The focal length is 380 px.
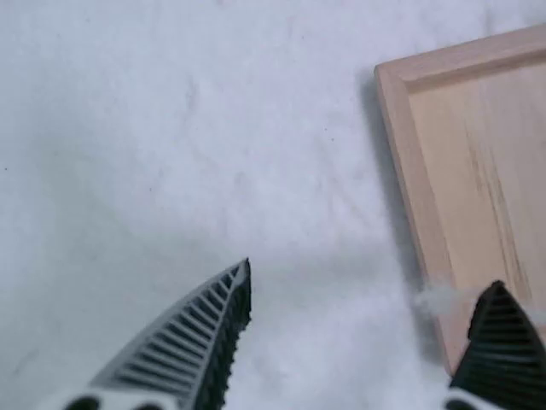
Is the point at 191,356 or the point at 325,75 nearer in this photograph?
the point at 191,356

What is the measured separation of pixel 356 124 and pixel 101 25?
0.390 feet

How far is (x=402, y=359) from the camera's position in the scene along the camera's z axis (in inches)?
5.60

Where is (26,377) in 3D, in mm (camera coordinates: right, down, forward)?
(-104, 71, 162)

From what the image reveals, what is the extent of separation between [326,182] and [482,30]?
3.22 inches

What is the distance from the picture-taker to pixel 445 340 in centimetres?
13.6

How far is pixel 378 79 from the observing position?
14.5cm

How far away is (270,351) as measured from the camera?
0.489 feet

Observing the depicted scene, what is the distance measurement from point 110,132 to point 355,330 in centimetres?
12.8

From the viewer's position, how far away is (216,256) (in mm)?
155

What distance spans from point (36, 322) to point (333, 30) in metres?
0.17

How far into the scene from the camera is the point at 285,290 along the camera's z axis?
5.90 inches

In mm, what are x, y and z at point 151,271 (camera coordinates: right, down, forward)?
(-50, 26, 158)

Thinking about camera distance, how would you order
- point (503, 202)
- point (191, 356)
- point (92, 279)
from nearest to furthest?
point (191, 356), point (503, 202), point (92, 279)

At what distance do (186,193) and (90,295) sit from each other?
0.06m

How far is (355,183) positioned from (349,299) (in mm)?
44

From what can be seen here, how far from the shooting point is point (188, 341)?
3.58 inches

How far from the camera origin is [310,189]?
0.15 metres

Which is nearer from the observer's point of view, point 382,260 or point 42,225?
point 382,260

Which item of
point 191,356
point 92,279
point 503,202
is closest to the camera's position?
point 191,356

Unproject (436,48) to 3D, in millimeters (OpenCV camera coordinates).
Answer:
(63, -61, 148)

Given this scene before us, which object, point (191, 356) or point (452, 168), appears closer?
point (191, 356)

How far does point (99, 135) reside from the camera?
0.542 feet
